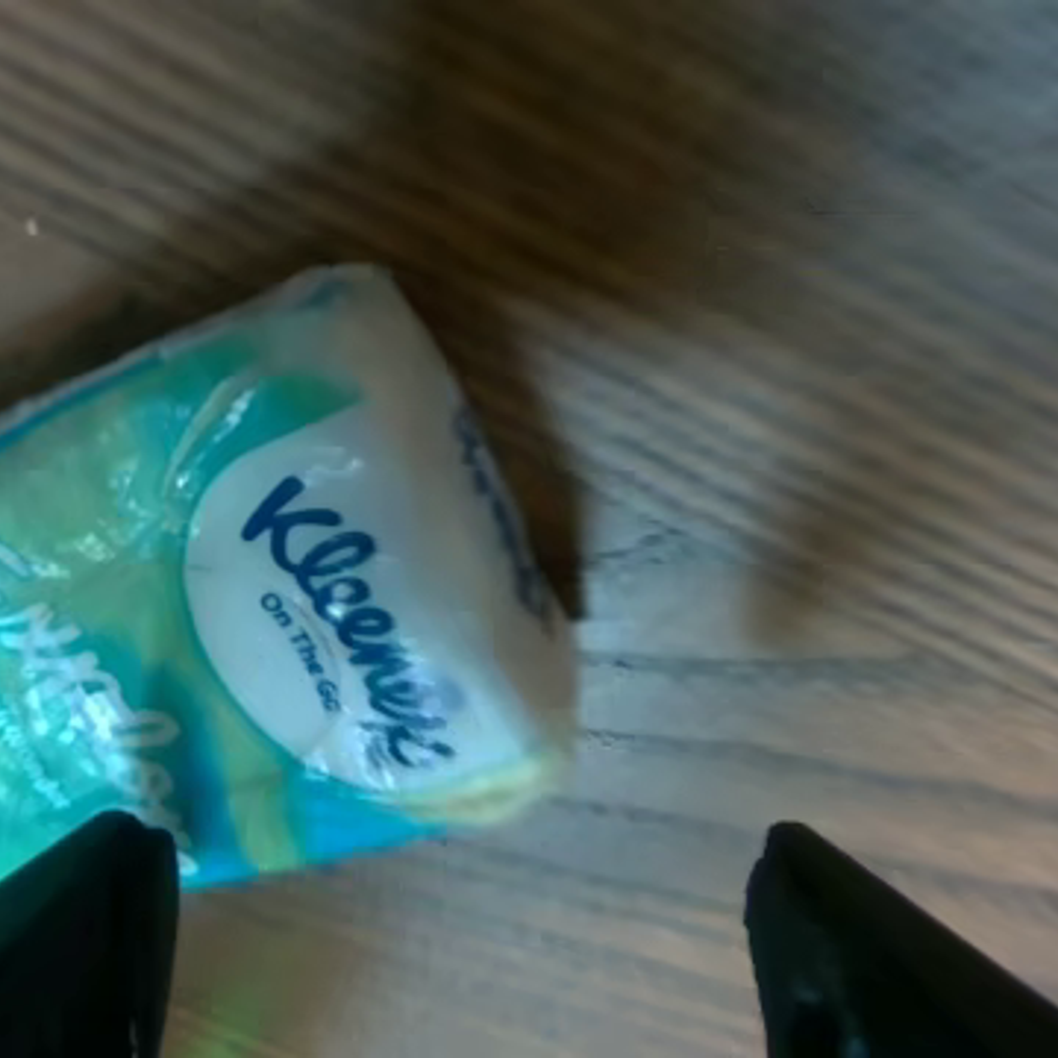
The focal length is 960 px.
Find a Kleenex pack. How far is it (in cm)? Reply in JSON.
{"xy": [183, 606], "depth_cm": 8.6}
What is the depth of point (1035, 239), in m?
0.083
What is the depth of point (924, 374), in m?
0.091
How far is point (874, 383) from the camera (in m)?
0.092
